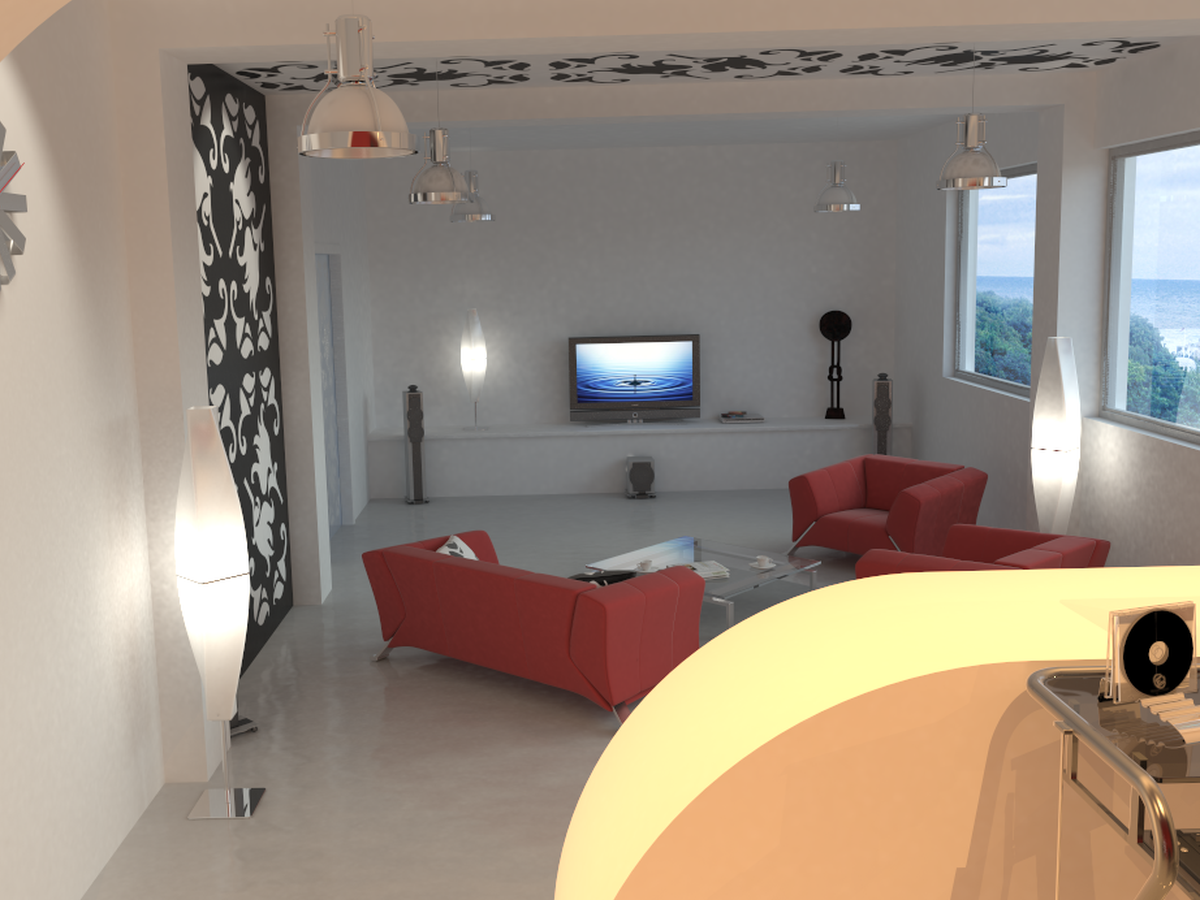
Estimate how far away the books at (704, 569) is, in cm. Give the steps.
Edges: (685, 566), (729, 576)
Real size: about 29.7 cm
Size in pixels = sqrt((729 - 685)^2 + (576 - 566)^2) = 45 px
Focal length: about 1150 px
Distance from the camera = focal length * real size / size in pixels = 1150 * 29.7 / 45 = 759.0 cm
